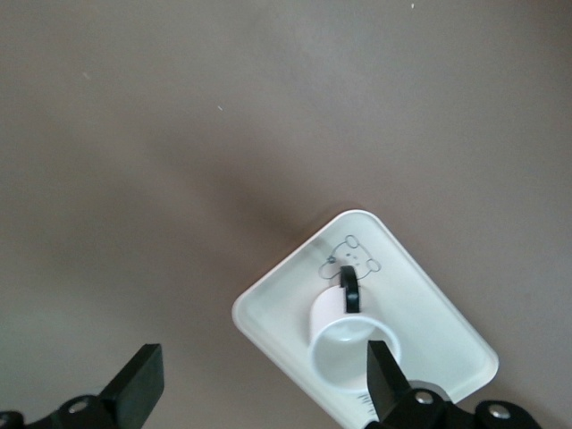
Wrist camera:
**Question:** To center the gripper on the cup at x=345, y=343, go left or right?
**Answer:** Right.

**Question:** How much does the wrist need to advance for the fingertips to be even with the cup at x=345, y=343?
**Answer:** 27.1 centimetres.

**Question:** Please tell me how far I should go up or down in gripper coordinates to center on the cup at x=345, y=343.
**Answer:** 12.4 centimetres down.

